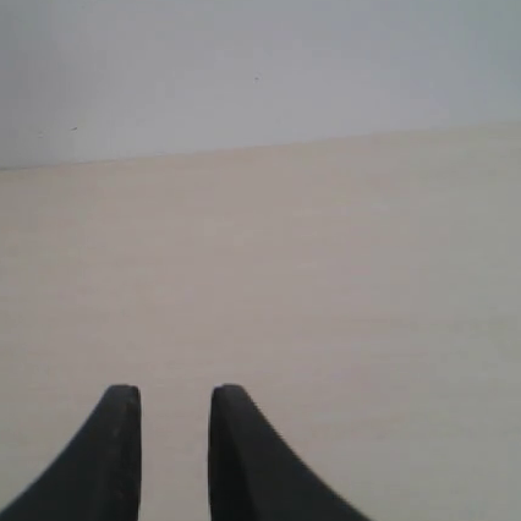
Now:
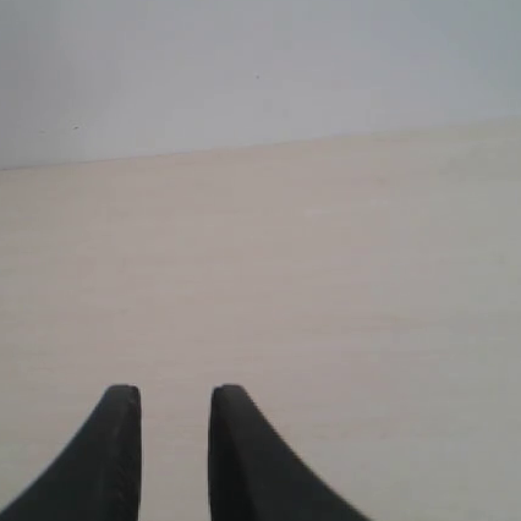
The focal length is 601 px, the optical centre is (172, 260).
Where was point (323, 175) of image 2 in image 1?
[320, 176]
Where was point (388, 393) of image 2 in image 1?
[387, 393]
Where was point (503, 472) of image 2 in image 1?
[503, 472]
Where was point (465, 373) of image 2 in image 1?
[464, 373]
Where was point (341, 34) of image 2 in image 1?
[338, 36]
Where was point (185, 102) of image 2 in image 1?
[182, 102]
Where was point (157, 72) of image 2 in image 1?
[154, 73]
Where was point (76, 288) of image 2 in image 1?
[74, 288]
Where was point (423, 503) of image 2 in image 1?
[424, 502]
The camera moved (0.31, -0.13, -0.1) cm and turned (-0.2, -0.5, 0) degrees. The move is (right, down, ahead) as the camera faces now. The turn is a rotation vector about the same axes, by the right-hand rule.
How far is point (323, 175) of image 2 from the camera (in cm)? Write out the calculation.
Same point in image 1: (320, 176)
Lens distortion: small
Corrected for the turn = (320, 176) rotated by (0.2, 0.5, 0) degrees = (326, 174)
Disparity in x = 326 − 323 = 3 px, too small to triangulate
Estimated depth ≈ 65.9 cm
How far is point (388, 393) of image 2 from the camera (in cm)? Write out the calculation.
Same point in image 1: (387, 393)
Lens distortion: small
Corrected for the turn = (387, 393) rotated by (0.2, 0.5, 0) degrees = (393, 391)
Disparity in x = 393 − 388 = 5 px, too small to triangulate
Estimated depth ≈ 38.7 cm
